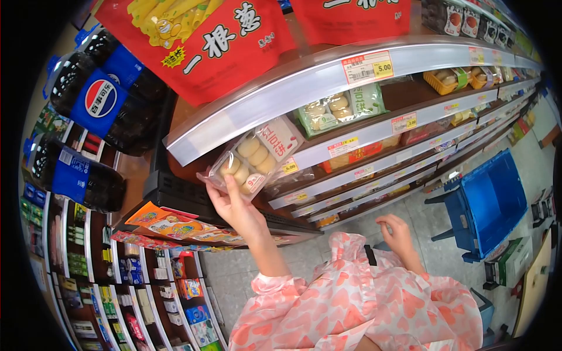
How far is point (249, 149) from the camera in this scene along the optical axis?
0.28 m

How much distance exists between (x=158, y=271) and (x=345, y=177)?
5.725 ft

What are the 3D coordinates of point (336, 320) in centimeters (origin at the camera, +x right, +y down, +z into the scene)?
(5.9, 19.7, 19.2)

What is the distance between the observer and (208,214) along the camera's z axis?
28.3 cm

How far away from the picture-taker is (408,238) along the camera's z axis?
38.2 centimetres

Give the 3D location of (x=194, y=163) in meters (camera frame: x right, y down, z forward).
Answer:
(-0.158, -0.028, 0.251)

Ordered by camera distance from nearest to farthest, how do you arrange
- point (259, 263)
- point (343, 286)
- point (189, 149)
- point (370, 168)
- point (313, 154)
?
point (189, 149) < point (343, 286) < point (259, 263) < point (313, 154) < point (370, 168)

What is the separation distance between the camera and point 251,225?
0.27 meters

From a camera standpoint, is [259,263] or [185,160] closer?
[185,160]

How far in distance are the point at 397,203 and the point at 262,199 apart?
1205 millimetres

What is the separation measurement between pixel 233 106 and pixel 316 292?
1.032 feet

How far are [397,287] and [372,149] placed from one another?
362 millimetres

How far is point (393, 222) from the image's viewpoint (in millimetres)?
389

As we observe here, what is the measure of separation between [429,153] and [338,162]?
48.4 cm

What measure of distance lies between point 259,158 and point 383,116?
0.817 ft

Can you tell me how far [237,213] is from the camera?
0.865ft

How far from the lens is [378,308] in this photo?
20.0 centimetres

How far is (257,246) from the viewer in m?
0.28

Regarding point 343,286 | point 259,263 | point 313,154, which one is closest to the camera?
point 343,286

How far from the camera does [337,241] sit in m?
0.56

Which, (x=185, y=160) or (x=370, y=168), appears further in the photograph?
(x=370, y=168)

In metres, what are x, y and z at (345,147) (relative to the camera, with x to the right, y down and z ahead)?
(0.100, -0.068, 0.343)
